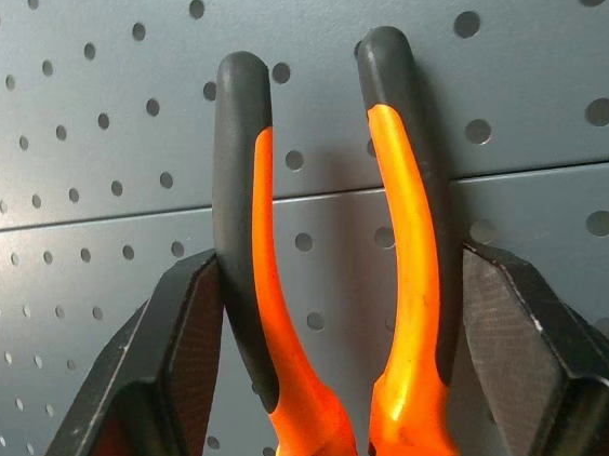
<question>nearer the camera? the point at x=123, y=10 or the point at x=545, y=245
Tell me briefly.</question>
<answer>The nearer one is the point at x=545, y=245.</answer>
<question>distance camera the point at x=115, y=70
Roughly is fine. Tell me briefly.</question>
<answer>That's 0.14m.</answer>
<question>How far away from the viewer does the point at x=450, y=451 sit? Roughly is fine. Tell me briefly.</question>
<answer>Depth: 0.09m.</answer>
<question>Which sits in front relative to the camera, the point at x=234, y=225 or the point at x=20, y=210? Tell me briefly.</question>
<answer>the point at x=234, y=225</answer>
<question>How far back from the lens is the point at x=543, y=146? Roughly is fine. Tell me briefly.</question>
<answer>Close to 0.10m.</answer>
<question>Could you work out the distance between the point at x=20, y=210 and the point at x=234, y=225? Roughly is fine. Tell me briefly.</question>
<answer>Just about 0.14m.</answer>
